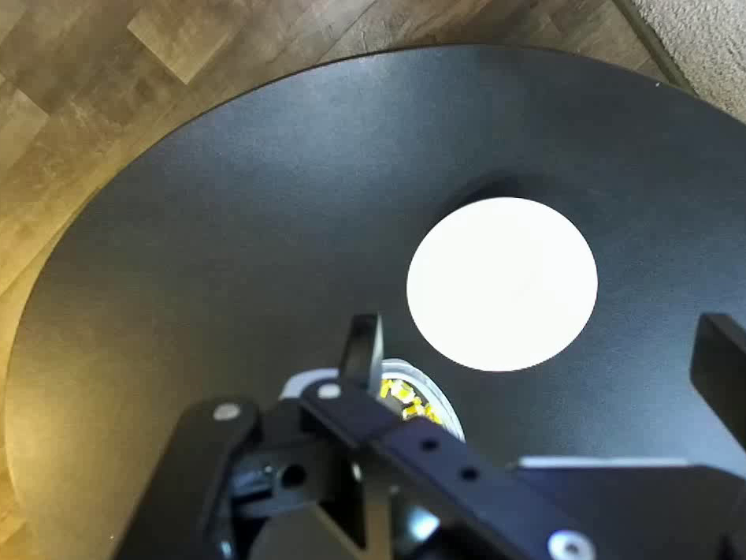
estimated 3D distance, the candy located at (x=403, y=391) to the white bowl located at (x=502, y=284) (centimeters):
16.1
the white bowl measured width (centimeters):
17.7
